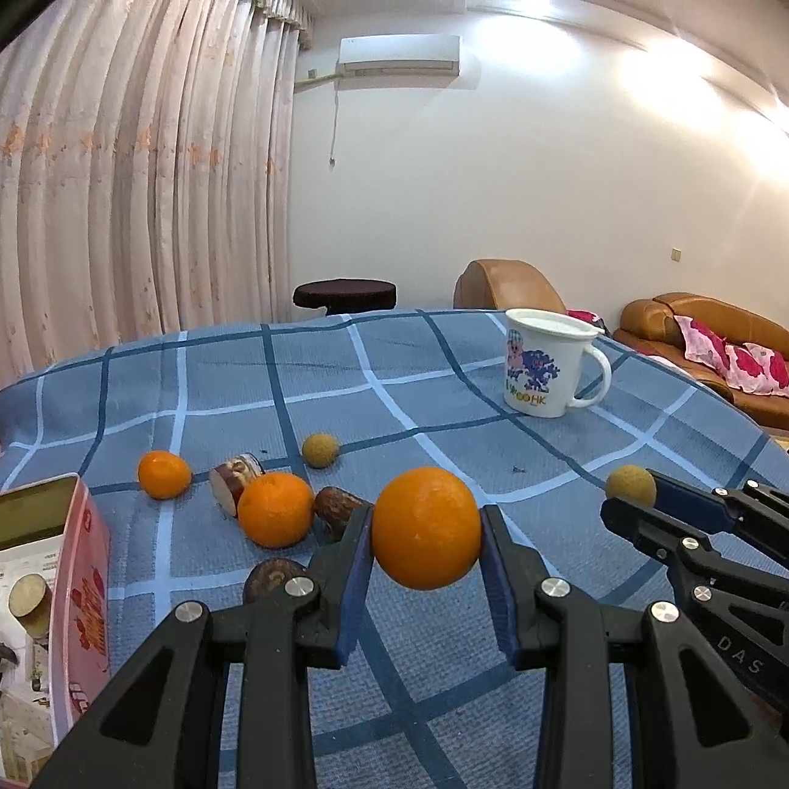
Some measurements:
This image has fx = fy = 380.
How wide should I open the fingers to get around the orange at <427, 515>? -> about 32mm
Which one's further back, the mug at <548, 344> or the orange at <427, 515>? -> the mug
